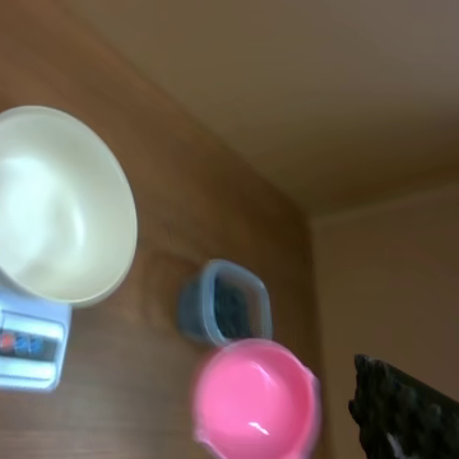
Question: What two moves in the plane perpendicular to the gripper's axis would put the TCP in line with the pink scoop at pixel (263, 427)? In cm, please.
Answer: right: 5.9cm / down: 15.2cm

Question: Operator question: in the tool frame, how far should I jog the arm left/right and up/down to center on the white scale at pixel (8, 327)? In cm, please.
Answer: left: 14.3cm / down: 16.5cm

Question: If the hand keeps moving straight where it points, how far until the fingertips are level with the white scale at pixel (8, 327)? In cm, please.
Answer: approximately 21.9cm

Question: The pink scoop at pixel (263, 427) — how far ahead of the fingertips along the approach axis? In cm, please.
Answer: approximately 10.6cm

